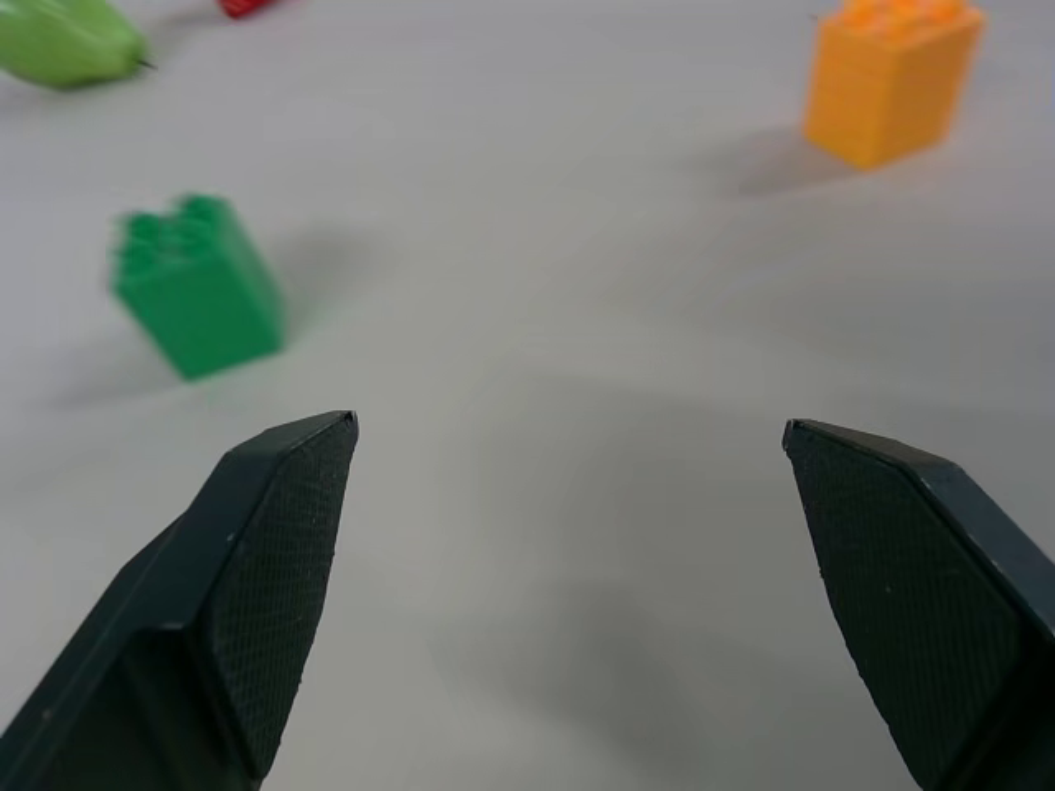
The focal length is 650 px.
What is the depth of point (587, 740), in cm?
11.4
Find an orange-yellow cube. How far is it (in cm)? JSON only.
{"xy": [890, 74], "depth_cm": 20.7}
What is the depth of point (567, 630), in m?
0.128
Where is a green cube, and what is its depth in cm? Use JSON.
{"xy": [195, 285], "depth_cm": 19.2}
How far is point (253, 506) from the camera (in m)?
0.067
